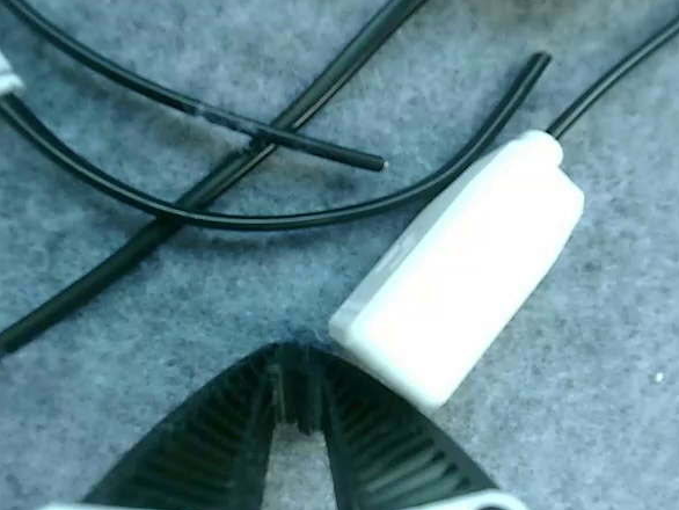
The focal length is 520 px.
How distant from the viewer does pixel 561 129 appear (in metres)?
0.11

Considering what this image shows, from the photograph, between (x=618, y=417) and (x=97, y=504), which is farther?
(x=618, y=417)

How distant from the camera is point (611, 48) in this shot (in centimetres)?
11.2

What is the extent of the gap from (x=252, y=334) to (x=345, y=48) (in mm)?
63

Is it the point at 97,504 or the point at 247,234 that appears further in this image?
the point at 247,234

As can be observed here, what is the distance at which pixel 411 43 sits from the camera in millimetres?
109

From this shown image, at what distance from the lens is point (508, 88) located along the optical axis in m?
0.11

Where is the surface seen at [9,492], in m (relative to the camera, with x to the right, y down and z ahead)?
(-0.072, 0.052, 0.114)

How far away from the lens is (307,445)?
11.8 centimetres

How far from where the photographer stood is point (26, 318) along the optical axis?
107 mm

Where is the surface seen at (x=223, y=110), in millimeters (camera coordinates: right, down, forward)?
(-23, -28, 102)

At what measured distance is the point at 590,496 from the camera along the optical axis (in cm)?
12.3

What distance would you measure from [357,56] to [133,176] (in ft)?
0.17

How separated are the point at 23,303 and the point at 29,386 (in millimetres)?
18

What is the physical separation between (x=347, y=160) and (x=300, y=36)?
1.07 inches

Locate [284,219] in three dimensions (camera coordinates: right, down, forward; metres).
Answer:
(-0.011, -0.007, 0.106)

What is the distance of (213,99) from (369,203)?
0.04 meters

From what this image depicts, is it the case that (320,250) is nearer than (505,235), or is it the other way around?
(505,235)

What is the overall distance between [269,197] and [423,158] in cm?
3.4

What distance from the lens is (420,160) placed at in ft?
0.37

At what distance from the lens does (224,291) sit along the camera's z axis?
0.11m
